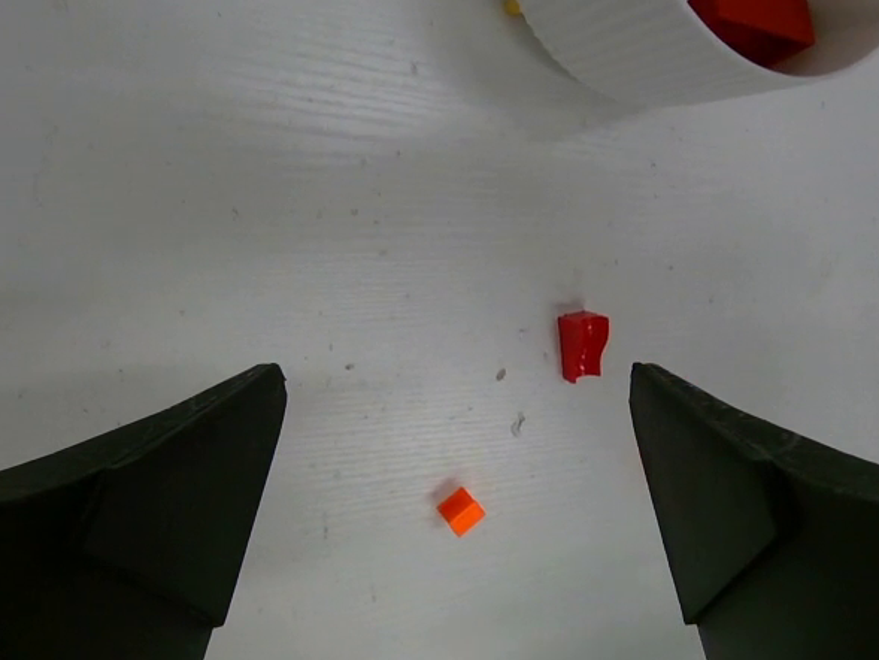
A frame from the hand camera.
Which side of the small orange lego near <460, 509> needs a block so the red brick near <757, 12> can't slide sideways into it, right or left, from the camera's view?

right

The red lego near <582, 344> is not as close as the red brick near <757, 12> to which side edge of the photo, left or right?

right

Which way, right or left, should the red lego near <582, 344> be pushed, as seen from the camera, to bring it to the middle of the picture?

left

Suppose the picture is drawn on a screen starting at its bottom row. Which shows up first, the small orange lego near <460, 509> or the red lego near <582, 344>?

the small orange lego

